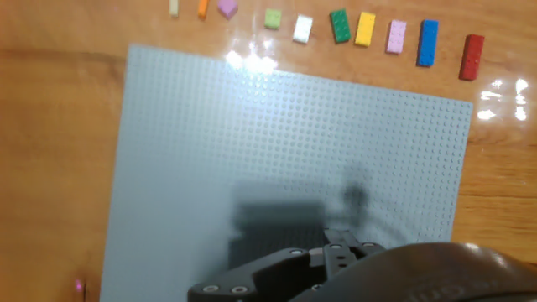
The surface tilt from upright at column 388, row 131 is 89°.
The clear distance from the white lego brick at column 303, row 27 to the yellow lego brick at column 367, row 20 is 4.8 cm.
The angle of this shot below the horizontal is 86°.
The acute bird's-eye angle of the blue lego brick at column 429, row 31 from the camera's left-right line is 85°.
